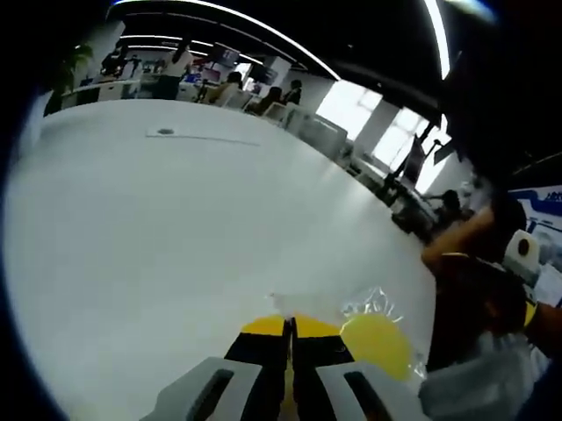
nearest to cam (the small dark fitting located at (165, 132)|the yellow block located at (376, 342)) = yellow block
nearest to cam (the surface at (341, 232)|the surface at (237, 103)) = surface at (341, 232)
nearest to cam (the surface at (436, 160)|the surface at (396, 154)) = surface at (436, 160)
nearest to cam (the surface at (403, 302)|the surface at (174, 225)) = surface at (174, 225)
the surface at (305, 138) camera distance (centimeters) = 96
point-to-point distance the yellow block located at (376, 342)–the small dark fitting located at (165, 132) (centimeters) = 47
spatial distance the surface at (396, 154) to the surface at (436, 160) (centimeters) = 266
